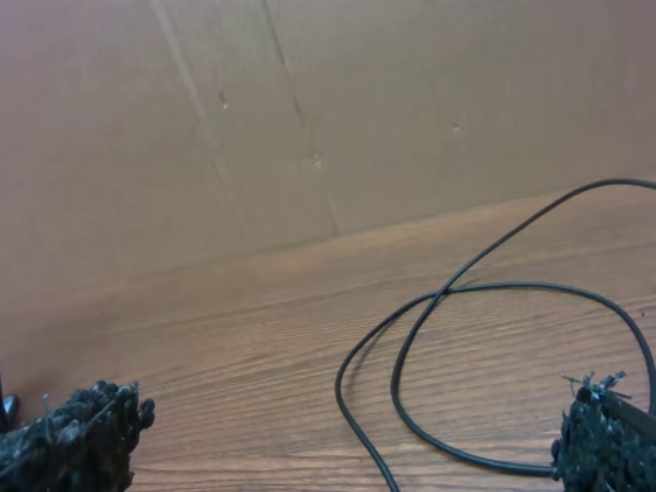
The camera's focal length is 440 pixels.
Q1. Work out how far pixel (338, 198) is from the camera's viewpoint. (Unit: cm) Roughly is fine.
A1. ~64 cm

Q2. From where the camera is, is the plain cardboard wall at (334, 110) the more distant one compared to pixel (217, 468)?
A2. yes

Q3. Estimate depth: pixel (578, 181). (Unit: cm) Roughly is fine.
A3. ~56 cm

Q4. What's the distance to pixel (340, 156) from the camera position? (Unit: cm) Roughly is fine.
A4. ~61 cm

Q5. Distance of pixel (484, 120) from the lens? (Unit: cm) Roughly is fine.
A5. ~55 cm

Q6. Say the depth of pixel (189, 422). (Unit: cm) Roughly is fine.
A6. ~40 cm

